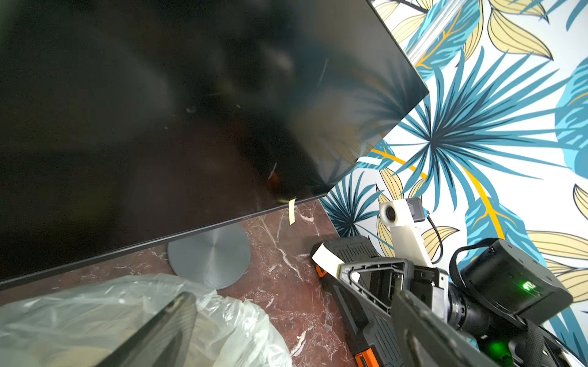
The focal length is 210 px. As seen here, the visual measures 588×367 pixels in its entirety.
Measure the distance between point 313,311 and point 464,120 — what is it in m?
0.68

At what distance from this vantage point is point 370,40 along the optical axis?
0.22m

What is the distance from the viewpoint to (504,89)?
0.55 metres

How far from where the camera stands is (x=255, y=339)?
0.641 ft

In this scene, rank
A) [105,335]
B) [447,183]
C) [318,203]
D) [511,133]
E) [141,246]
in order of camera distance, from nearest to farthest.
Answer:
1. [105,335]
2. [141,246]
3. [511,133]
4. [447,183]
5. [318,203]

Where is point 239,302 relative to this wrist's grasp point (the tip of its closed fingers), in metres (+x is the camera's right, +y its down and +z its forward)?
(-0.054, 0.061, 0.109)

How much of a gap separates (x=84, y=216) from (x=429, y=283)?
34.9cm

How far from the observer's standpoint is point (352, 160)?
0.52 m

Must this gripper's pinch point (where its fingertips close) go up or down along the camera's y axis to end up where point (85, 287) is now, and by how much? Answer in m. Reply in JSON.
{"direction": "down", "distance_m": 0.025}

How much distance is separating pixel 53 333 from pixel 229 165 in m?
0.18

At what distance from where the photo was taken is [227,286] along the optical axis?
1.553 ft

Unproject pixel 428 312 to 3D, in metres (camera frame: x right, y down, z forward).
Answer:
(0.051, 0.046, 0.077)

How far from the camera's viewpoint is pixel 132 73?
0.414ft

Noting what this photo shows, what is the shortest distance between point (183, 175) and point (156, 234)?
115 mm

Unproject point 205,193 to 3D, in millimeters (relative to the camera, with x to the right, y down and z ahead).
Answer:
(-116, 13, 271)

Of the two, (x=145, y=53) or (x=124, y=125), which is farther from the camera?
(x=124, y=125)

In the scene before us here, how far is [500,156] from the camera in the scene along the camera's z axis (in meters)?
0.55

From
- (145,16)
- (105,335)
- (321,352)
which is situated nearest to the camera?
(145,16)

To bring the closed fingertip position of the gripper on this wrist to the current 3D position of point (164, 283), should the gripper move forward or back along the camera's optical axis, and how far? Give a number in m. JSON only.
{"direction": "forward", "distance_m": 0.092}

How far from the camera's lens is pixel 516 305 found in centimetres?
21.6

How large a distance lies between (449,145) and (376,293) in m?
0.60

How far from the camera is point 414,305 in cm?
8.0

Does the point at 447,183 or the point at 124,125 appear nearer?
the point at 124,125

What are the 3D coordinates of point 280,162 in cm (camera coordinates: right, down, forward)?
(-2.1, -3.0, 31.9)

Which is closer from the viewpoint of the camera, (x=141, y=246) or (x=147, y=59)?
(x=147, y=59)

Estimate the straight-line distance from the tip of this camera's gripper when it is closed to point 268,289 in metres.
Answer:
0.49
